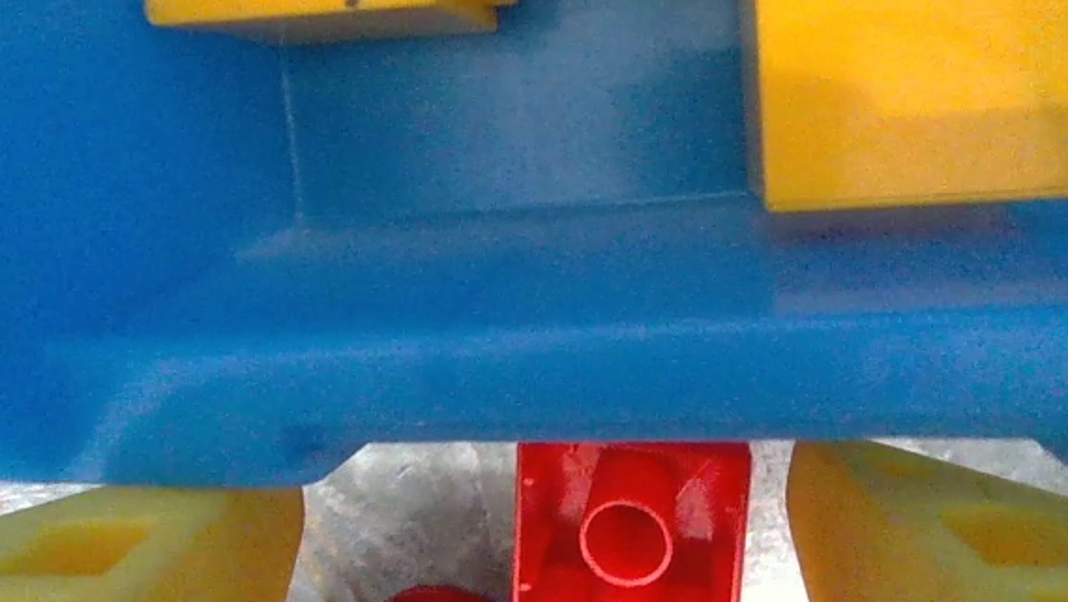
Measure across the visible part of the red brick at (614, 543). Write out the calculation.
Physical size ~ 3.2 cm
Edge pixels: (514, 543), (744, 543)
Size in the image = 744 - 514 = 230 px
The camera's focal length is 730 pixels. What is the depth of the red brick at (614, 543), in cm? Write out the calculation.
Distance = focal length * physical size / size in the image = 730 * 3.2 / 230 = 10.2 cm
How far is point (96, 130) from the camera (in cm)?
7.9
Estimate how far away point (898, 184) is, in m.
0.08
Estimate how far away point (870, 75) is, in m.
0.08
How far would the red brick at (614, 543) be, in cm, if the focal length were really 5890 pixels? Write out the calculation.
Distance = focal length * physical size / size in the image = 5890 * 3.2 / 230 = 81.9 cm
